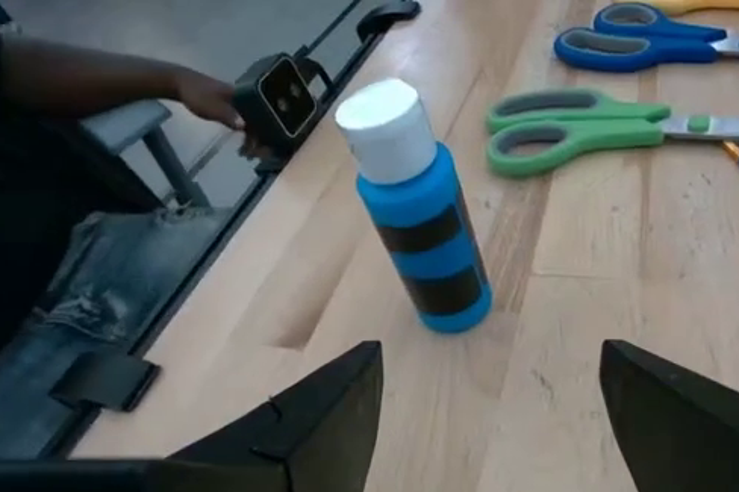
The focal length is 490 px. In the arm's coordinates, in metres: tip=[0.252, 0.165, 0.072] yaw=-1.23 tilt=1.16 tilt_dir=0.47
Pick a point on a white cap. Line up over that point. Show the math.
White cap: pixel (391, 137)
Spot straight below the gripper: (543, 490)
Error right in the image ≈ -0.019 m
Error up in the image ≈ 0.068 m
Image right, in the arm's axes = (cos(yaw), sin(yaw)) = (cos(-1.23), sin(-1.23)) = (0.334, -0.942)
Image up, in the arm's axes = (-sin(yaw), cos(yaw)) = (0.942, 0.334)
Move = error right × image right + error up × image up = -0.019 × (0.334, -0.942) + 0.068 × (0.942, 0.334) = (0.058, 0.041) m
Goal = tip + move = (0.252, 0.165) + (0.058, 0.041) = (0.310, 0.206) m
Distance to move = √(0.058² + 0.041²) = 0.071 m
Lined up before the move (within 0.02 m)? 0.071 ≥ 0.02, so no
